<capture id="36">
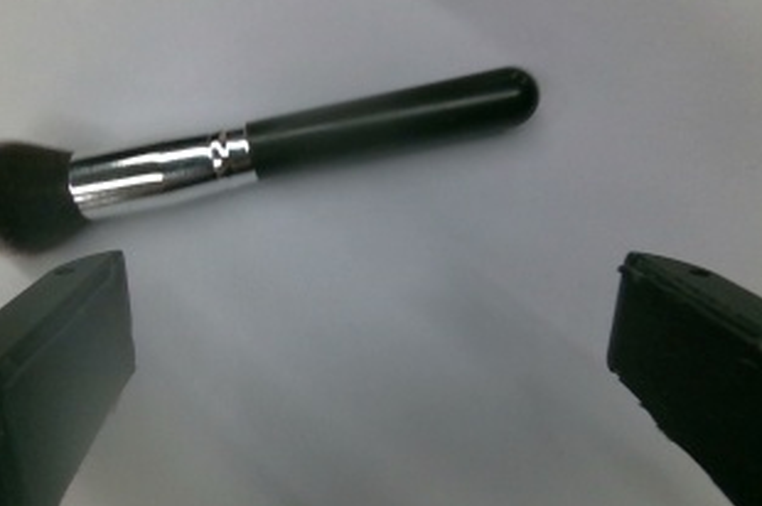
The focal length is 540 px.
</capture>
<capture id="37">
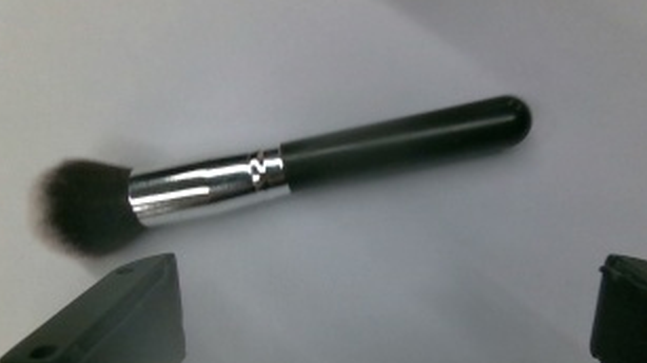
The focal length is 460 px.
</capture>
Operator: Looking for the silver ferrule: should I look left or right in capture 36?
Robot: left
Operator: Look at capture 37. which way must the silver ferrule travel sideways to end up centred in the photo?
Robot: right
